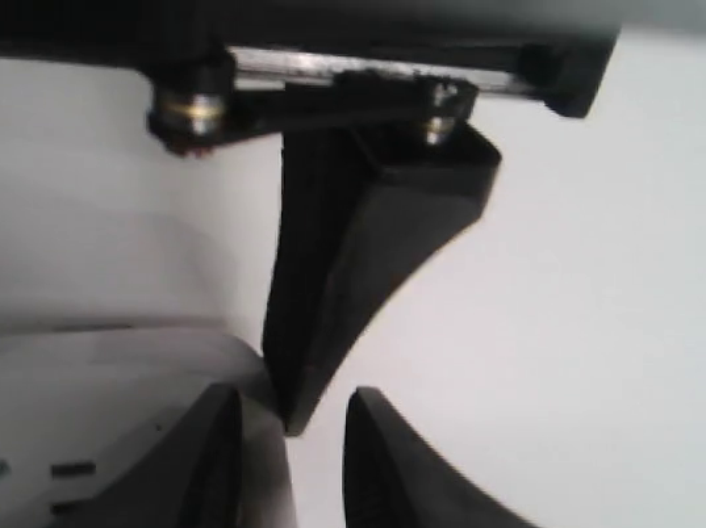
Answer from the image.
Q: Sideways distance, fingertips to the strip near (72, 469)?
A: 4 cm to the left
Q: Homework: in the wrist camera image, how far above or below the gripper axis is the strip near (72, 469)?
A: 1 cm up
